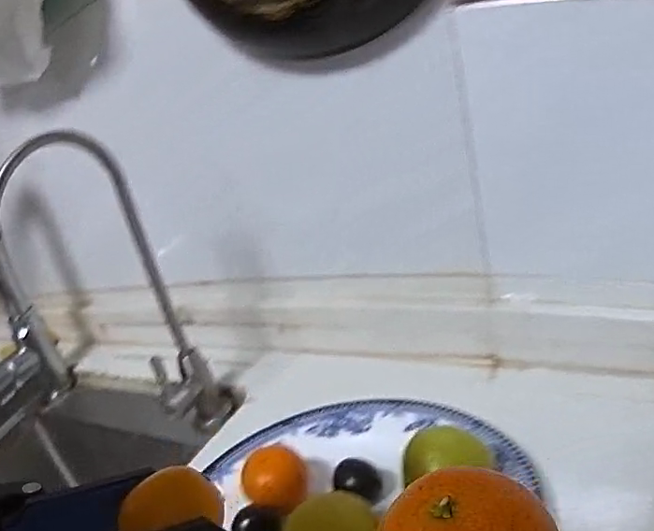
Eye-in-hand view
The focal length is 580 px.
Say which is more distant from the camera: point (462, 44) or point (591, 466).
Point (462, 44).
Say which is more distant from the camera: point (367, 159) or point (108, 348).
Point (108, 348).
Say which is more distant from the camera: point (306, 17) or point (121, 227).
Point (121, 227).
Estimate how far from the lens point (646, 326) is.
12.7 inches.
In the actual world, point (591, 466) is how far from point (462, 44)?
10.2 inches.
